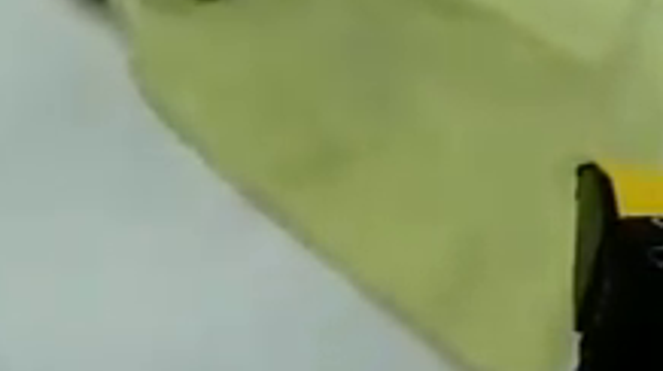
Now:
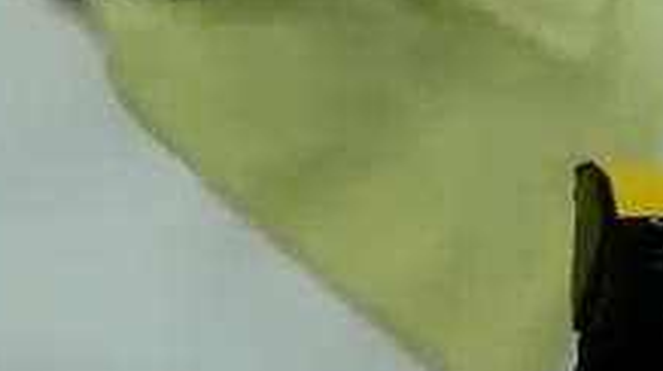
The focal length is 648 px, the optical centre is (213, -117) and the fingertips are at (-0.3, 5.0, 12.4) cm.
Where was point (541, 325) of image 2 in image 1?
[552, 322]
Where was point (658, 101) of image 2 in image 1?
out of view
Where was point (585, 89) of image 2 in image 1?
[594, 92]
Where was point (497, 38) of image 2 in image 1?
[509, 41]
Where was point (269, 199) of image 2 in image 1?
[288, 198]
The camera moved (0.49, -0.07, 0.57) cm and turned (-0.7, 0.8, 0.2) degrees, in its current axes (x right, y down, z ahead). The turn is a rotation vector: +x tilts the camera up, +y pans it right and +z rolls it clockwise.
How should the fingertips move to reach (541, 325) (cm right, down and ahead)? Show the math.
In image 1: (552, 322)
Lens distortion: too large to triangulate
Depth by eye ≈ 15.8 cm
Right of the camera ≈ 11.0 cm
Down from the camera ≈ 14.8 cm
From the fingertips = (right, down, depth) - fingertips = (11.0, 14.8, 15.8) - (-0.3, 5.0, 12.4) = (11.3, 9.8, 3.4) cm
Between the fingers? no
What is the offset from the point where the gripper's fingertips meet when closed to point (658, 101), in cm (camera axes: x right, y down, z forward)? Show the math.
In image 1: out of view, so can't triangulate
Depth by eye ≈ 24.9 cm
Right of the camera ≈ 21.8 cm
Down from the camera ≈ 10.7 cm
From the fingertips = (right, down, depth) - fingertips = (21.8, 10.7, 24.9) - (-0.3, 5.0, 12.4) = (22.1, 5.7, 12.5) cm
Between the fingers? no
